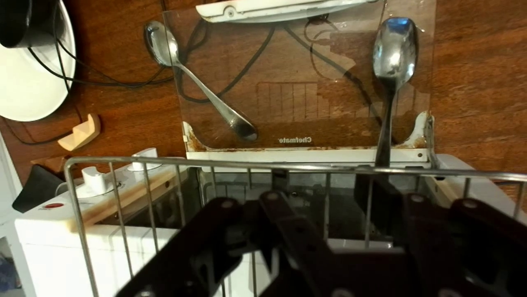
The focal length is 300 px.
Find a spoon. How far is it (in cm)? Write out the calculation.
Position in the image: (159, 40)
Endpoints: (145, 26), (245, 140)
Span in the image = √((245 − 145)² + (140 − 26)²) = 152 px
Physical span ≈ 19.1 cm
Distance from the camera = focal length × physical span ÷ span in the image = 300 × 19.1 ÷ 152 = 37.7 cm
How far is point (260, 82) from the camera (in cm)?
36.3
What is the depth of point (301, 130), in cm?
36.5
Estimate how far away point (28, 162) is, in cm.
48.7
